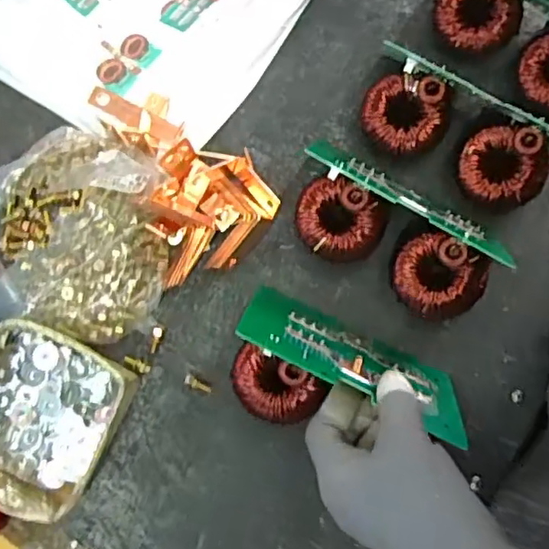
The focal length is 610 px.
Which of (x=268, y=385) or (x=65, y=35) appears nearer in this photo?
(x=268, y=385)

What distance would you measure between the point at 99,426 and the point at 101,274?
0.114 metres

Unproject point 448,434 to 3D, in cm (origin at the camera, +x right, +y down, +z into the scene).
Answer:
(11.0, 10.0, 40.7)

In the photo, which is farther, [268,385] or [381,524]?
[268,385]

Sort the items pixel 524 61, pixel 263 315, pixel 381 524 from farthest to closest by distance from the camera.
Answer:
pixel 524 61 > pixel 263 315 > pixel 381 524

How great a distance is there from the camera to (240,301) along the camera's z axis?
492 mm

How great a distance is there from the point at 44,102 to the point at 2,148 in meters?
0.051

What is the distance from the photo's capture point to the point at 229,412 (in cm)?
47.8

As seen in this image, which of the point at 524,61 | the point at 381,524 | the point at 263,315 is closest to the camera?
the point at 381,524

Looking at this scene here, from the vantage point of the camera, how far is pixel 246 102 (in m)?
0.509

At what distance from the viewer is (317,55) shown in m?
0.519

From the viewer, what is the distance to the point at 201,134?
1.648 feet

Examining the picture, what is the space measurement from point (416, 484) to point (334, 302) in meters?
0.169

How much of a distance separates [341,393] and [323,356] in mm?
27

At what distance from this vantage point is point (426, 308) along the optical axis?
0.478 m

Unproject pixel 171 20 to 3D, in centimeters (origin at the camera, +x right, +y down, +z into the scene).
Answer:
(-9.1, -22.4, 51.3)

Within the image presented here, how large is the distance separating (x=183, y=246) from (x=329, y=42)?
0.221 meters

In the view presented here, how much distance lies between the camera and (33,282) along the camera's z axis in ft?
1.567

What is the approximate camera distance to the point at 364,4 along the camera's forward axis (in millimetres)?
528

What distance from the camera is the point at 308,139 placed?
20.00 inches

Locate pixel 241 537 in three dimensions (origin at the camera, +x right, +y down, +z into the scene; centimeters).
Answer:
(-2.5, 19.0, 46.8)

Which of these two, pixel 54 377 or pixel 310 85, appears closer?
pixel 54 377

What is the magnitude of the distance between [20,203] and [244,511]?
11.63 inches
